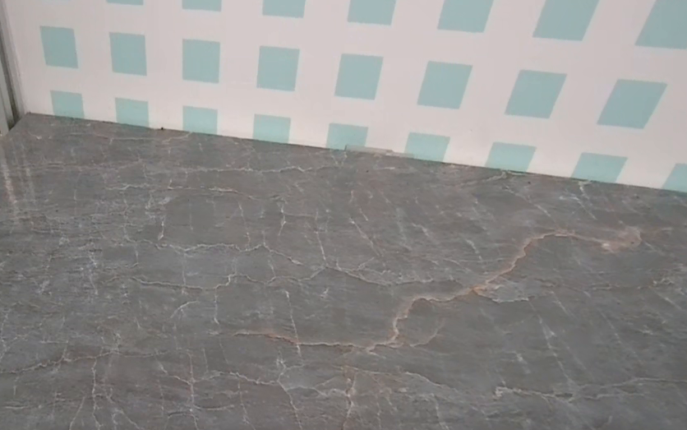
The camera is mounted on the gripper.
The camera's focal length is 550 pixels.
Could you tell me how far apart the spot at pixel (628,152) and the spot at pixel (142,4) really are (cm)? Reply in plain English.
Best guess: 36.9 cm.
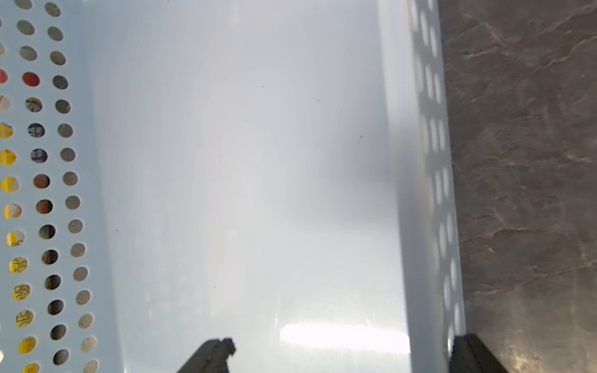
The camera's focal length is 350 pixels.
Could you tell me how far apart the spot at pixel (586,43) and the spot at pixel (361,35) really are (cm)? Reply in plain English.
Best guess: 8.1 cm.
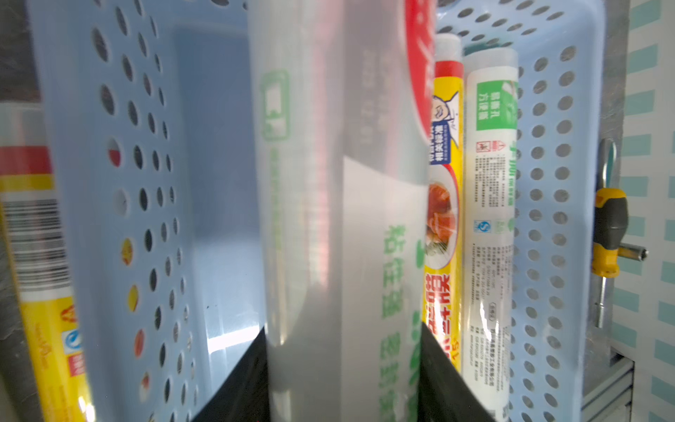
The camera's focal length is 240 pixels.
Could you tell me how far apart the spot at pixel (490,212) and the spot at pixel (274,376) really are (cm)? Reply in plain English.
Best guess: 17.4 cm.
